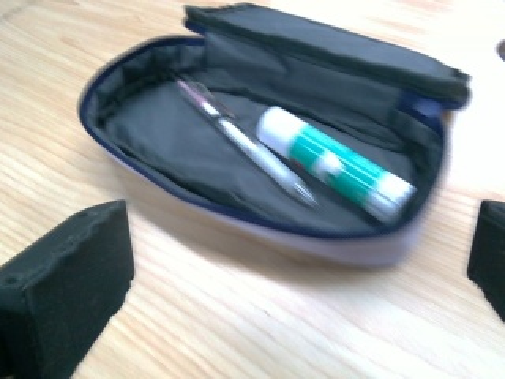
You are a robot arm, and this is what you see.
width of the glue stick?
The glue stick: about 23 millimeters.

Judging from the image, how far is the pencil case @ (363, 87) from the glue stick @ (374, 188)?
Close to 74 millimeters.

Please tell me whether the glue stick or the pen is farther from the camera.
The more distant is the pen.

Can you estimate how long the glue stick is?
Roughly 100 millimeters.

